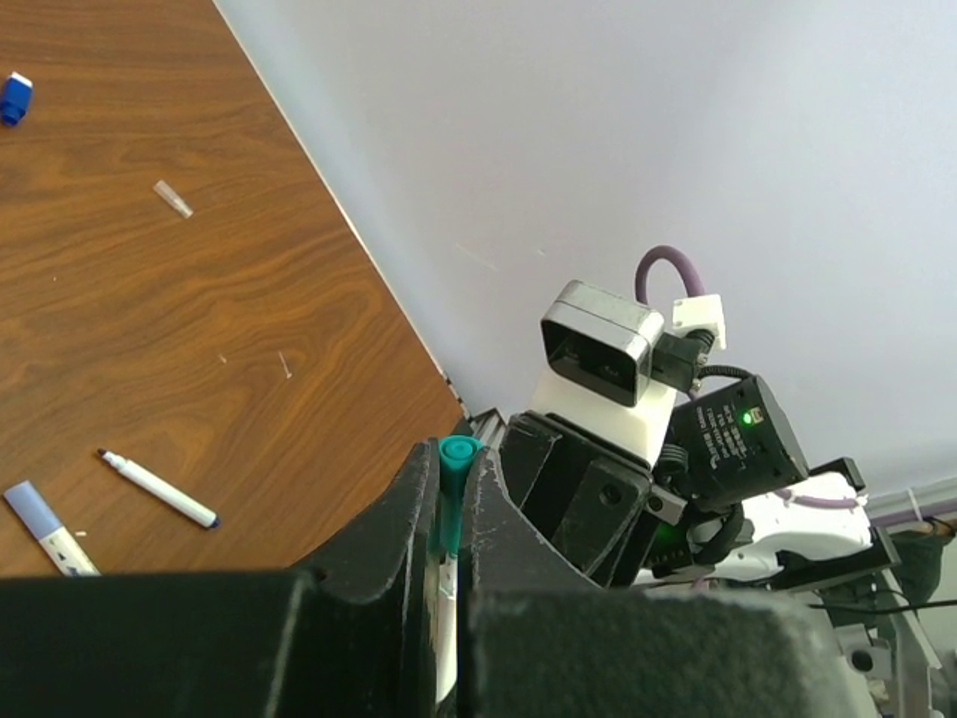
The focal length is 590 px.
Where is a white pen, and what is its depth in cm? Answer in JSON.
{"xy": [135, 471], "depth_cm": 35.2}
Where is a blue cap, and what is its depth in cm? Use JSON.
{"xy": [24, 500], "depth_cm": 29.8}
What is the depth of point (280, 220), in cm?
57.8
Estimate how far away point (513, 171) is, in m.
0.67
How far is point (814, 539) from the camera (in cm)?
45.0
